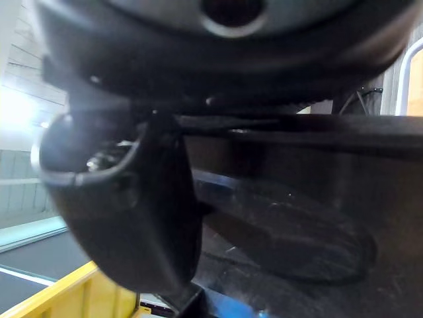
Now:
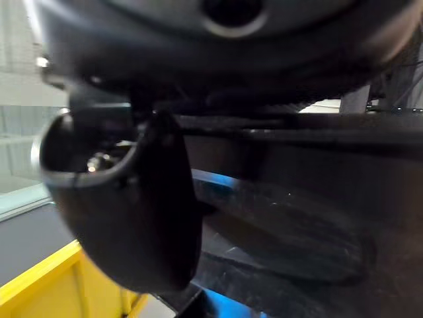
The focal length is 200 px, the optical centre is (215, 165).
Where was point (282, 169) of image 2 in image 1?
on the gripper
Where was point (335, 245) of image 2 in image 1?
on the gripper
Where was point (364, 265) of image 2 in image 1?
on the gripper
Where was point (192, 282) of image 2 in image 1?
on the gripper
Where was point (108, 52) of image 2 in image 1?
on the gripper
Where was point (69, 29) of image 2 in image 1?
on the gripper
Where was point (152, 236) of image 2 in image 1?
on the gripper
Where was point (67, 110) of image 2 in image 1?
on the gripper
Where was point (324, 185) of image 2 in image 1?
on the gripper
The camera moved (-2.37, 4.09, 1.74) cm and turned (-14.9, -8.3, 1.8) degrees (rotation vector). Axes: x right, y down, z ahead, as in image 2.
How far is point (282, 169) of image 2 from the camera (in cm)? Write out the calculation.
In image 1: it moves with the camera, so can't triangulate
Estimated depth ≈ 6.9 cm
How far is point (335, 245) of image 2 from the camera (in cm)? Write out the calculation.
In image 1: it moves with the camera, so can't triangulate
Estimated depth ≈ 7.4 cm
